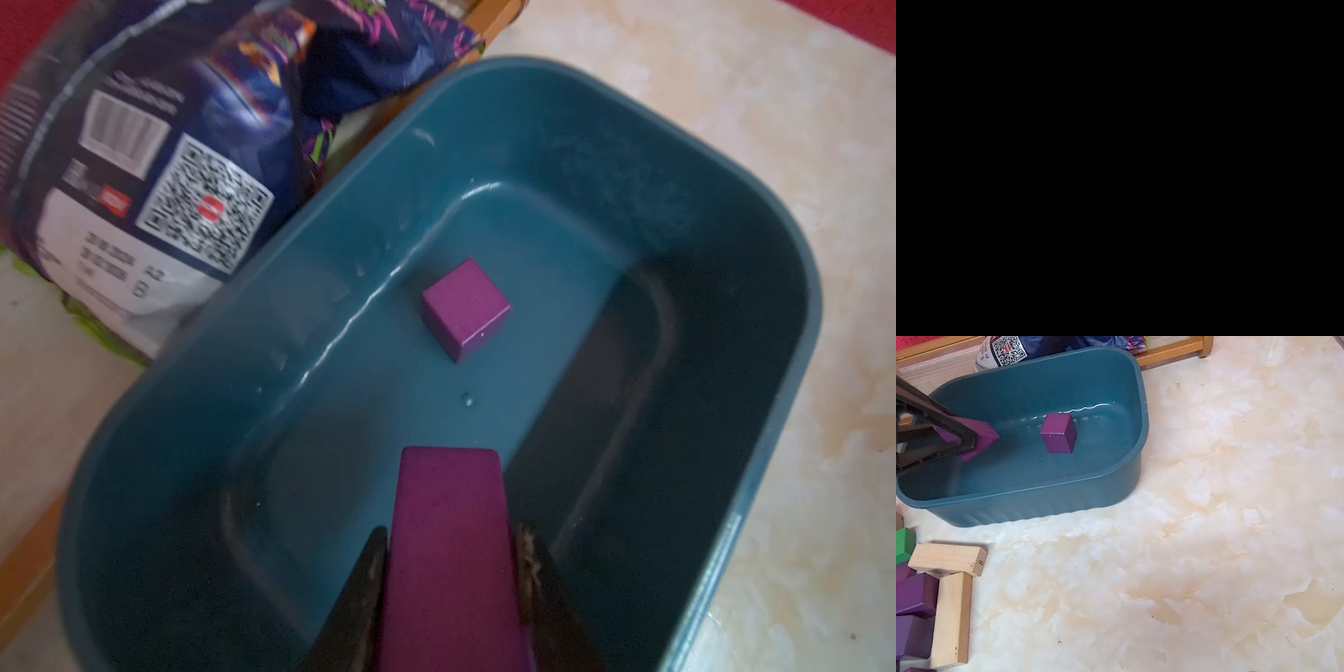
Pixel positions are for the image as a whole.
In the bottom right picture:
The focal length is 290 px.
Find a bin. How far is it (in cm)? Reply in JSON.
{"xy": [1041, 496], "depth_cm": 25.6}
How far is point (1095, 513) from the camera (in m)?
0.293
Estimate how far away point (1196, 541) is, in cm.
26.0
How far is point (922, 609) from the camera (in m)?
0.256
